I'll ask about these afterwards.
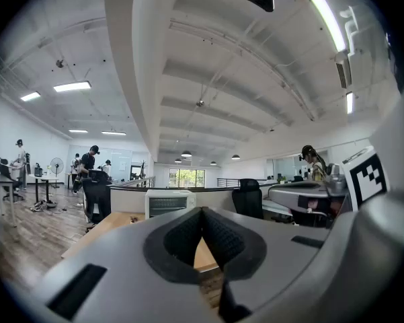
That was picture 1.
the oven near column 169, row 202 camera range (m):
0.99
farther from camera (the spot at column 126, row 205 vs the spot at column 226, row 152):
spot at column 226, row 152
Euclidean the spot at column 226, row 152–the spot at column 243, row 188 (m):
5.52
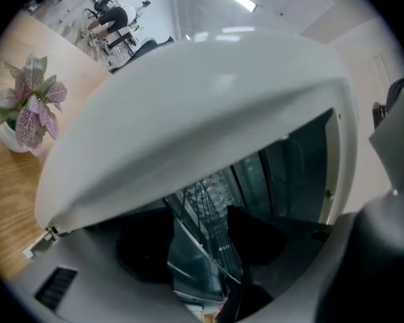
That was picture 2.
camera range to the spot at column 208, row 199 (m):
0.30
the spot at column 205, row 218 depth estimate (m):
0.31
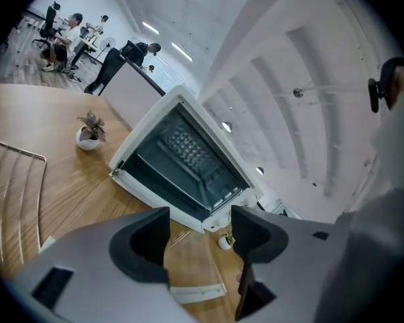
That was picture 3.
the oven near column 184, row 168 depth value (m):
0.48
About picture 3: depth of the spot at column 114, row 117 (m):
0.37
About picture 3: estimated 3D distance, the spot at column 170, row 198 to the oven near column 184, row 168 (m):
0.20
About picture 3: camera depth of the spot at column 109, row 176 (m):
0.20
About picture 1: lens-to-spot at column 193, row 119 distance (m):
4.07
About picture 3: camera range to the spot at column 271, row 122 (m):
3.34
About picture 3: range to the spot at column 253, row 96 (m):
3.07
